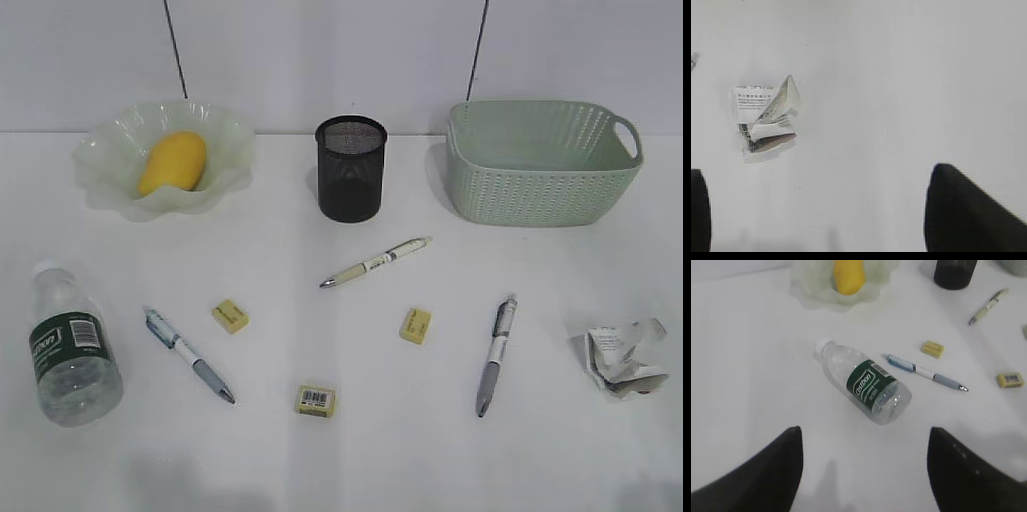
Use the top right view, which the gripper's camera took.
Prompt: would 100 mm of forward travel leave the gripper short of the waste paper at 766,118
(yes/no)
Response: Yes

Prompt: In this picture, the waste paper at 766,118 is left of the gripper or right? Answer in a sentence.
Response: The waste paper at 766,118 is positioned to the gripper's left.

